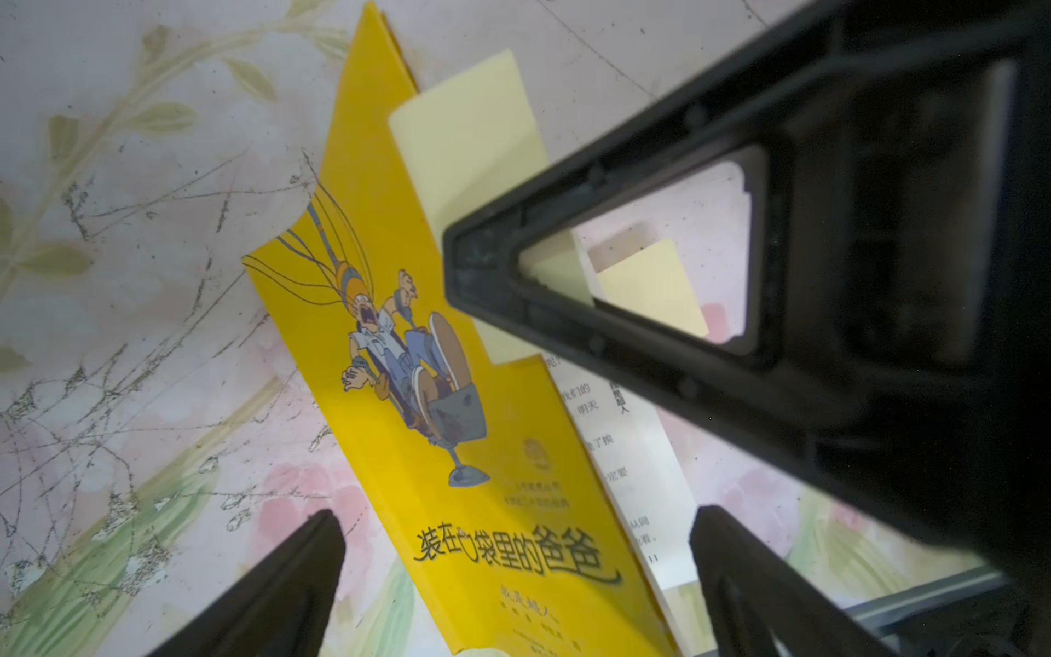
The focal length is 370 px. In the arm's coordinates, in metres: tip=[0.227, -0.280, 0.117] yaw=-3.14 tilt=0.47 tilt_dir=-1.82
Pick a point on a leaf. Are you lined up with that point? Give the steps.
Leaf: pixel (253, 80)
Spot straight below the gripper: (496, 420)
Offset right in the picture ≈ -0.114 m
Offset up in the picture ≈ 0.155 m
Picture right, in the arm's axes = (cos(yaw), sin(yaw)) = (cos(-3.14), sin(-3.14)) = (-1.000, -0.002)
Picture up, in the arm's axes = (-sin(yaw), cos(yaw)) = (0.002, -1.000)
Move = offset right × picture right + offset up × picture up = -0.114 × (-1.000, -0.002) + 0.155 × (0.002, -1.000) = (0.114, -0.155) m
Target = tip + move = (0.227, -0.280) + (0.114, -0.155) = (0.341, -0.435) m
Distance to move = √(0.114² + (-0.155)²) = 0.192 m
Lined up (within 0.02 m)? 0.192 ≥ 0.02, so no
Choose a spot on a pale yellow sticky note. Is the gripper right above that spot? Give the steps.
Pale yellow sticky note: pixel (465, 131)
Spot straight below the gripper: (496, 420)
Offset right in the picture ≈ -0.014 m
Offset up in the picture ≈ 0.086 m
Picture right, in the arm's axes = (cos(yaw), sin(yaw)) = (cos(-3.14), sin(-3.14)) = (-1.000, -0.002)
Picture up, in the arm's axes = (-sin(yaw), cos(yaw)) = (0.002, -1.000)
Move = offset right × picture right + offset up × picture up = -0.014 × (-1.000, -0.002) + 0.086 × (0.002, -1.000) = (0.014, -0.086) m
Target = tip + move = (0.227, -0.280) + (0.014, -0.086) = (0.241, -0.366) m
Distance to move = √(0.014² + (-0.086)²) = 0.087 m
Lined up (within 0.02 m)? 0.087 ≥ 0.02, so no
